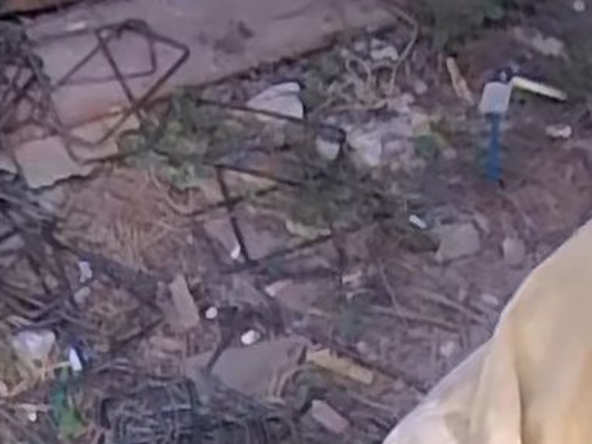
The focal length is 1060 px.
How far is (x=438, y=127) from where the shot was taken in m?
1.218

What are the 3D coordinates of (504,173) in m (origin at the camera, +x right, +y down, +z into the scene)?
(0.219, -0.050, 1.179)

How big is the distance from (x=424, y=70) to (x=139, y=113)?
343mm

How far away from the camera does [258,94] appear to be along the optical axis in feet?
3.877

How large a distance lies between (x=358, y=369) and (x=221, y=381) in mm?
125

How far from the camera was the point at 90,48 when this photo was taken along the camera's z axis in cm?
119.8

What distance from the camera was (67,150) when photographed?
3.606ft

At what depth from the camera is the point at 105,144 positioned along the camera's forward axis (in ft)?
3.677

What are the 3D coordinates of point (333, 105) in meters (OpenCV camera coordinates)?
(0.040, -0.128, 1.203)

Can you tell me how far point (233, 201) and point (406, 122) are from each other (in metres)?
0.240

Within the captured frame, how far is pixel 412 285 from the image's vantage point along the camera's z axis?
40.50 inches

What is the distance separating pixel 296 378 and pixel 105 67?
1.484 ft

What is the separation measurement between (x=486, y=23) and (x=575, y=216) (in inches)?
11.60

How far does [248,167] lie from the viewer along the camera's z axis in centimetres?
112.1

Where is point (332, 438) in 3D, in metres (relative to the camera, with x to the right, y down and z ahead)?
(0.030, 0.184, 0.904)

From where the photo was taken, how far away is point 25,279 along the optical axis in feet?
3.170

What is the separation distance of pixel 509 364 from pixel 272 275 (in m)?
0.732

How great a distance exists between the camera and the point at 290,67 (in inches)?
47.72
